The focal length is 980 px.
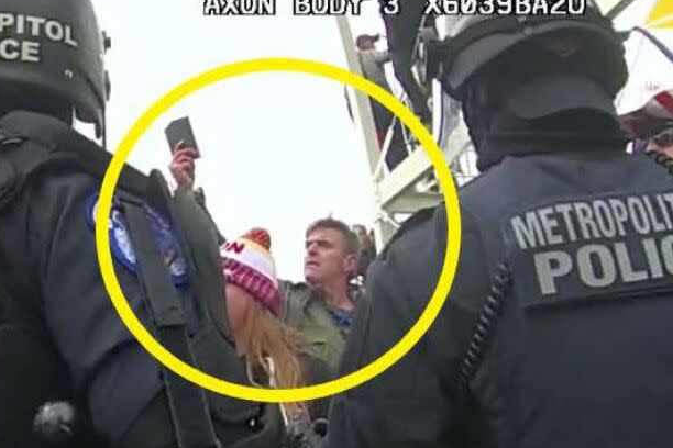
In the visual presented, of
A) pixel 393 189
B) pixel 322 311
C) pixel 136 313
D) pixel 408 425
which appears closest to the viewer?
pixel 136 313

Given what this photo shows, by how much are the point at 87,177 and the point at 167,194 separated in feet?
0.40

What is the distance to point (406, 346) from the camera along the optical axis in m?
1.63

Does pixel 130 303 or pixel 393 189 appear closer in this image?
pixel 130 303

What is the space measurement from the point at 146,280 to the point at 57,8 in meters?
0.60

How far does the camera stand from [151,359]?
1303 millimetres

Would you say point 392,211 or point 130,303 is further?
point 392,211

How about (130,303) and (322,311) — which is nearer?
(130,303)

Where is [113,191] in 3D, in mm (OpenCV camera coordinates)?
(-322, -47, 1407)

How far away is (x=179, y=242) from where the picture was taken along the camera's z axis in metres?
1.42

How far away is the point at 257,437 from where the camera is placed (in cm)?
135

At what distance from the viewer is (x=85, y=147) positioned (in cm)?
148

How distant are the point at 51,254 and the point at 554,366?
2.63ft

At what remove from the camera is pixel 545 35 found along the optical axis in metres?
1.82

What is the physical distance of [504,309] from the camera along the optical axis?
5.26ft

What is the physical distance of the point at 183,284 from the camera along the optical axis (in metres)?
1.40

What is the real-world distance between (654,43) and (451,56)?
9.26 feet

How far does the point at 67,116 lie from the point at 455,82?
0.73m

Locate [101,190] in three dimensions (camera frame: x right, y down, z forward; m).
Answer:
(-0.34, -0.05, 1.41)

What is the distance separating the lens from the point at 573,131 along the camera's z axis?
1.80 meters

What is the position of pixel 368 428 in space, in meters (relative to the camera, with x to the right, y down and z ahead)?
(0.05, 0.35, 1.65)

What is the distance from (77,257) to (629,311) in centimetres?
88

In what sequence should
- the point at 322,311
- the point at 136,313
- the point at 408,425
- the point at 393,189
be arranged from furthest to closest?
the point at 393,189 → the point at 322,311 → the point at 408,425 → the point at 136,313
